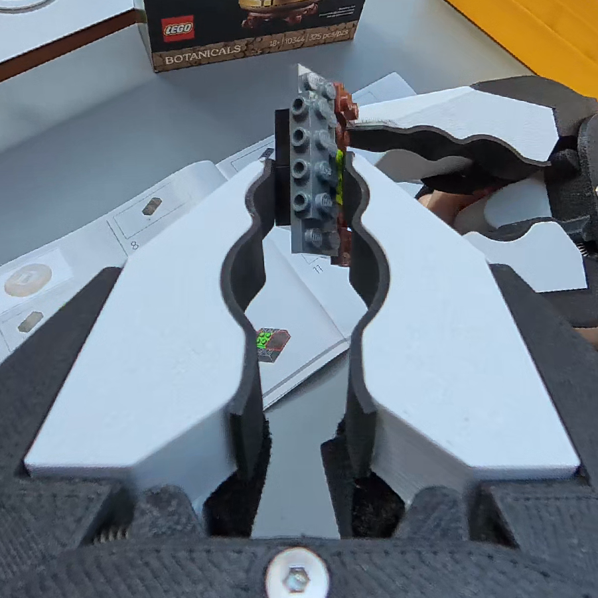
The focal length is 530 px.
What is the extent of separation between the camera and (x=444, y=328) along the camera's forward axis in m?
0.08

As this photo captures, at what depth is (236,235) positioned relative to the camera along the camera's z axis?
10.2 centimetres

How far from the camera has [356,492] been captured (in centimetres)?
34.3

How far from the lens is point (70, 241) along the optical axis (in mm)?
379

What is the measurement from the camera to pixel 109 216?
1.265 ft

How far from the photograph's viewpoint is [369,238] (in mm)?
101

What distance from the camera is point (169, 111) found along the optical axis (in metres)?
0.42

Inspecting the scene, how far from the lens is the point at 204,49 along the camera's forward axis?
42.6 cm

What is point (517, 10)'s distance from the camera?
17.93 inches
